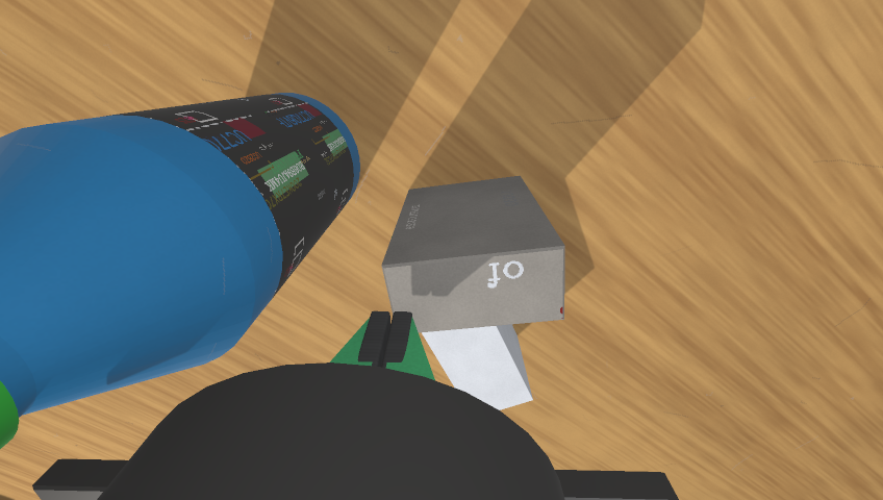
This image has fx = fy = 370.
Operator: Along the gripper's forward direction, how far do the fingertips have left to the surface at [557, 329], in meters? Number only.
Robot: 0.102
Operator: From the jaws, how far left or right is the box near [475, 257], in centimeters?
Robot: right by 2.6
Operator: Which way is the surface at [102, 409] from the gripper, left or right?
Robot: left
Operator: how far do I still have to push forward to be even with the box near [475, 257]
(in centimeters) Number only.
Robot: 1.4
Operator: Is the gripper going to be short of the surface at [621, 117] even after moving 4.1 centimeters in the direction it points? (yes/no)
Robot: yes
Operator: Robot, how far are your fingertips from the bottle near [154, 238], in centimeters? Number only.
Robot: 6.7
